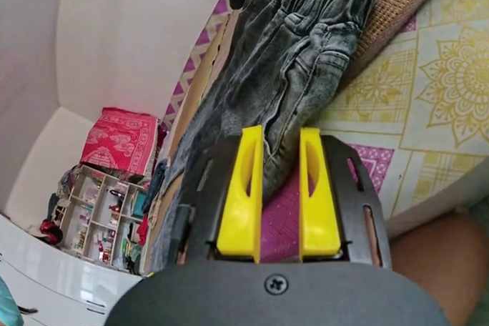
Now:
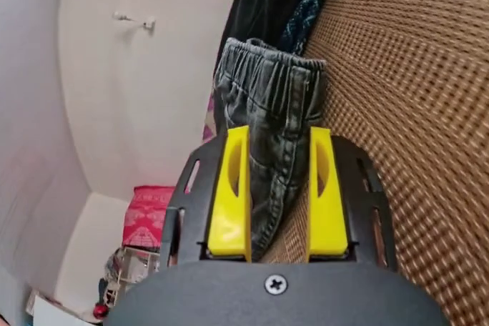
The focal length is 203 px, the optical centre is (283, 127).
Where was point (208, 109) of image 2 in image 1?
[197, 43]
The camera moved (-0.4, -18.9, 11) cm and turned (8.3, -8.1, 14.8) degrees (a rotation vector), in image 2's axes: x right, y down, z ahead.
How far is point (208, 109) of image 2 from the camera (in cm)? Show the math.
Match in image 1: (197, 43)
Lens distortion: too large to triangulate
Estimated depth ≈ 214.5 cm
